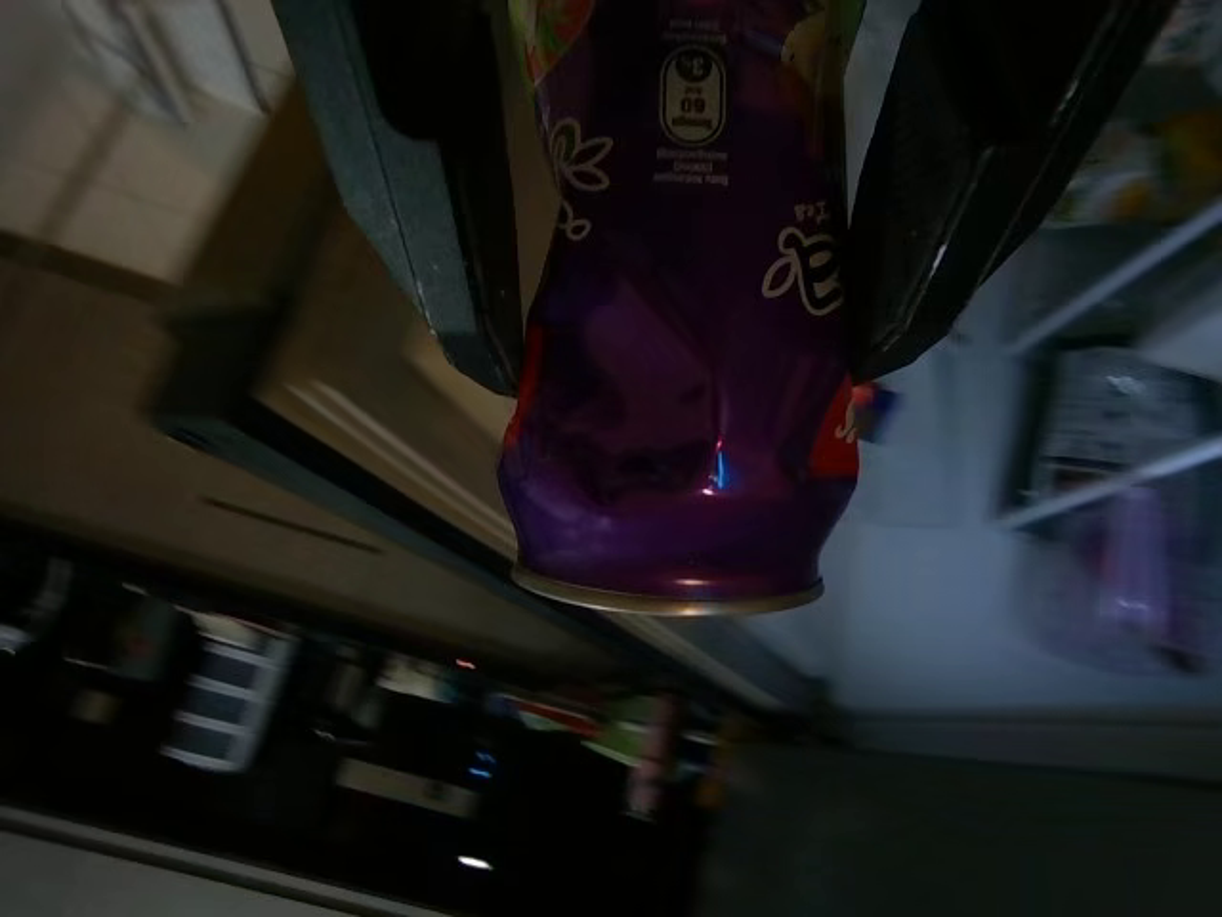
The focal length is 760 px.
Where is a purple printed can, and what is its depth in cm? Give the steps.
Location: (680, 453)
Opposite edges: (533, 307), (842, 307)
Size in pixels = 842 - 533 = 309 px
Real size ≈ 3.7 cm
Depth = focal length · real size / size in pixels = 760 · 3.7 / 309 = 9.1 cm
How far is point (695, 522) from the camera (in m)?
0.085
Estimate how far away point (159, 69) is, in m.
1.126
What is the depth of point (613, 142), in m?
0.087
